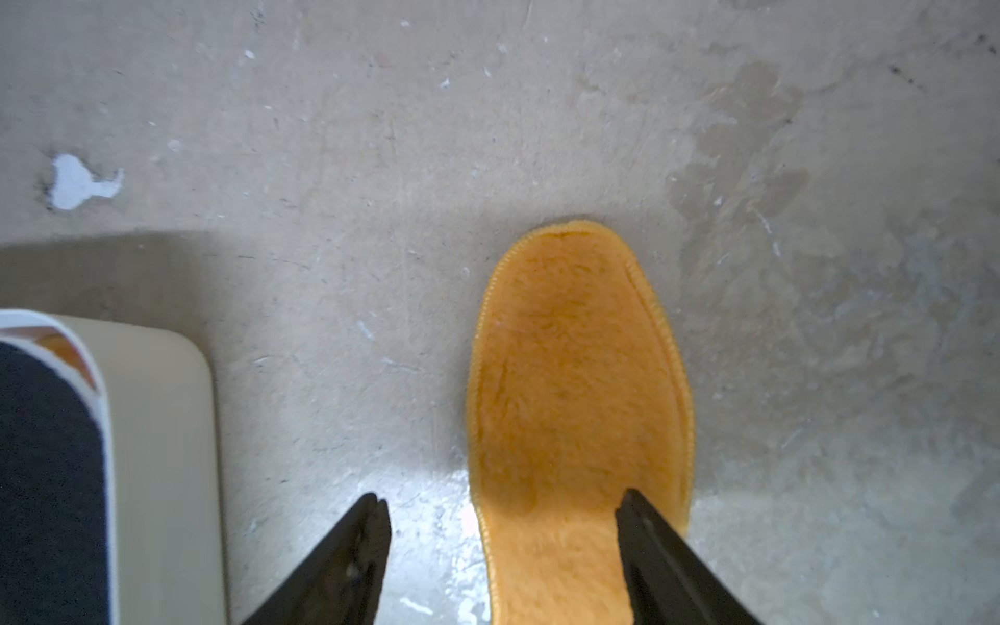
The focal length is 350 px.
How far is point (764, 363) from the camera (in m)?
0.125
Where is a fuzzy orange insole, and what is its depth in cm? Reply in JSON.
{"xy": [581, 411], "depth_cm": 11.9}
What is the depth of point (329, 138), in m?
0.134
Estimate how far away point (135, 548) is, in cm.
10.0
